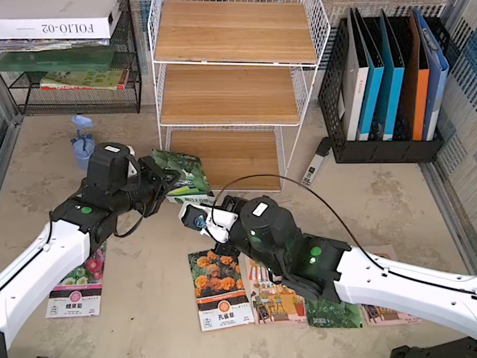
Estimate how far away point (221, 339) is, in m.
0.827
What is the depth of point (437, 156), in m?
1.096
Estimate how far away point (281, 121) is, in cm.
85.4
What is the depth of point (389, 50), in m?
0.919
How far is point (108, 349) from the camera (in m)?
0.818
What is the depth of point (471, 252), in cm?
98.8
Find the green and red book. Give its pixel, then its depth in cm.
(116, 80), 102.9 cm
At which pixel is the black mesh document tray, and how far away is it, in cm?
(33, 100), 122.2 cm
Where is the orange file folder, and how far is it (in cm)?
(420, 111), 97.5 cm
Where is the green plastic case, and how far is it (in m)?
(101, 60), 1.015 m
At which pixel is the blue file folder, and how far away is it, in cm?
(437, 66), 88.6 cm
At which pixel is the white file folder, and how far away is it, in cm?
(357, 70), 88.3 cm
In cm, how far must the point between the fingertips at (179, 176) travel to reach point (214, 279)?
25.3
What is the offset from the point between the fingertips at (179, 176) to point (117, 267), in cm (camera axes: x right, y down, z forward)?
-14.3, 21.3, 10.3
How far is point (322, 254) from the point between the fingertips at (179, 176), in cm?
33.6
